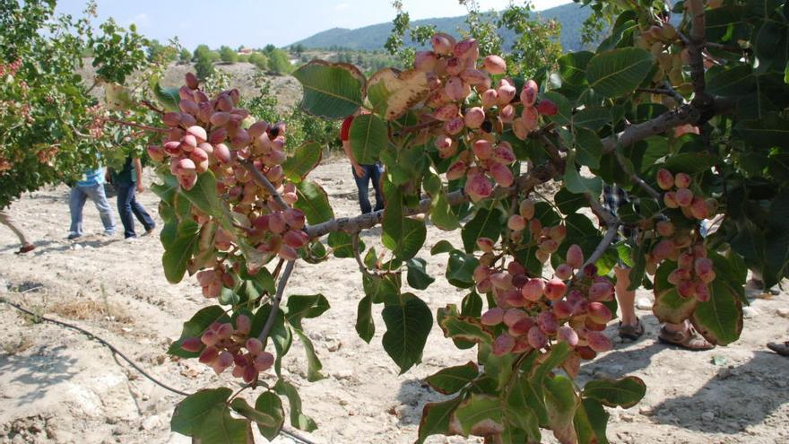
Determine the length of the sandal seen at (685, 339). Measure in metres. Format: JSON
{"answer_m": 0.29}
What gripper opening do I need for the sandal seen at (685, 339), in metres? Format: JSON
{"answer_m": 0.10}
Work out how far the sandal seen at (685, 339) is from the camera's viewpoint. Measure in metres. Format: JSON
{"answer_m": 4.79}
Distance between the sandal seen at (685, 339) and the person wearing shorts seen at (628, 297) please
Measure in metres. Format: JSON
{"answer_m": 0.39}
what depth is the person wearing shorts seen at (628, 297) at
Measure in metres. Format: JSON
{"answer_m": 4.72}
